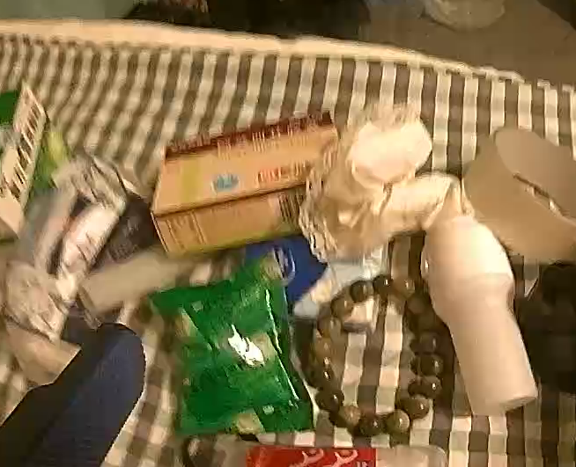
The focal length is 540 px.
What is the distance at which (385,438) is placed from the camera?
10.40 inches

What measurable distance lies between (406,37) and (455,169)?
1.15 meters

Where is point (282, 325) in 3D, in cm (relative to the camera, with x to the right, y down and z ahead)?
(-0.4, 5.0, 28.8)

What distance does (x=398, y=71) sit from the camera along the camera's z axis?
0.38 meters

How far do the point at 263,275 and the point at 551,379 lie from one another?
0.543ft

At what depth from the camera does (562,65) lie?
1233 mm

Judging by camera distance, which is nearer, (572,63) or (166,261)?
(166,261)

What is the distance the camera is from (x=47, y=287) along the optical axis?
11.01 inches

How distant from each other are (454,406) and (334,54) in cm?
27.2

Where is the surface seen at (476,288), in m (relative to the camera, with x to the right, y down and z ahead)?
(0.096, 0.030, 0.265)

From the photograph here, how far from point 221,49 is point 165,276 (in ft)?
0.68

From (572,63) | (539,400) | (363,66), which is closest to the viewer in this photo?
(539,400)

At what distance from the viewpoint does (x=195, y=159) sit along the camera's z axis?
326mm

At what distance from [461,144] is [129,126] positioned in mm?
246

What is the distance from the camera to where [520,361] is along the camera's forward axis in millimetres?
245

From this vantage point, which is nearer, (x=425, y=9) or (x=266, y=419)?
(x=266, y=419)

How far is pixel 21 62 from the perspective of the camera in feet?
1.48

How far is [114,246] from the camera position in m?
0.32

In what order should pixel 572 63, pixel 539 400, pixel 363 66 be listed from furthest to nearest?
pixel 572 63 → pixel 363 66 → pixel 539 400

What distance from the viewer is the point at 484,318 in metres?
0.26

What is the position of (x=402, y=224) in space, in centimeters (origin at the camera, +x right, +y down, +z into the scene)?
(5.9, -0.4, 27.6)

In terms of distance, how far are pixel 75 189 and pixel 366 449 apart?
0.698ft
